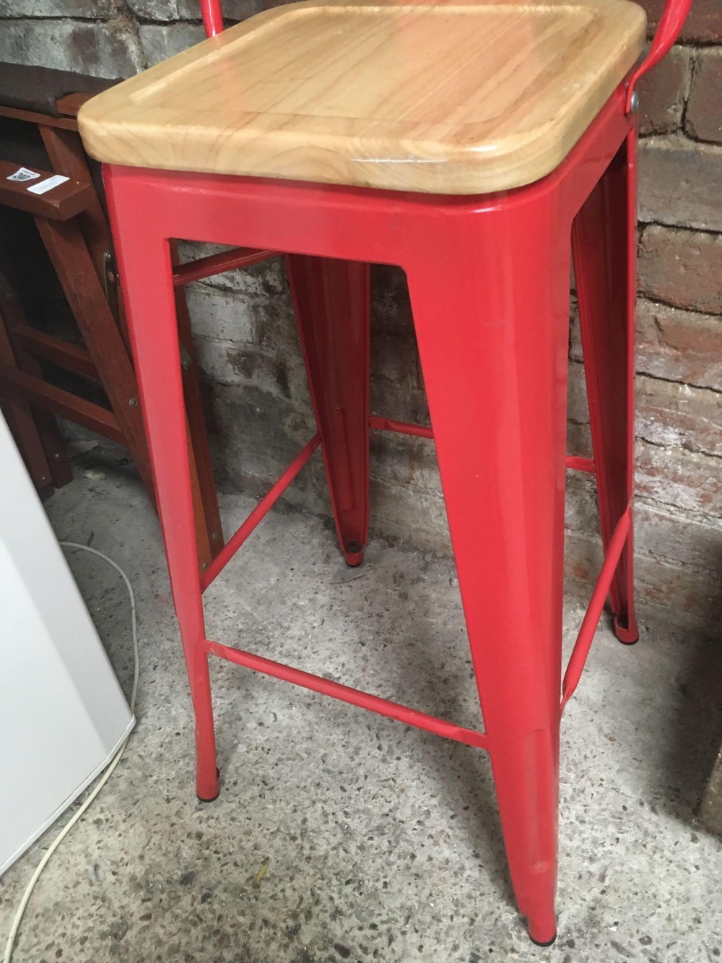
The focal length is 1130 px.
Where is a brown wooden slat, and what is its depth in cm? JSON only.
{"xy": [98, 333], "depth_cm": 169.3}
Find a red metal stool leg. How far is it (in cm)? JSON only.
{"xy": [505, 492], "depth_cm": 103.5}
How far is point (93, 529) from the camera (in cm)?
208.2
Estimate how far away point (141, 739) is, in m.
1.660
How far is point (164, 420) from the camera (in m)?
1.187
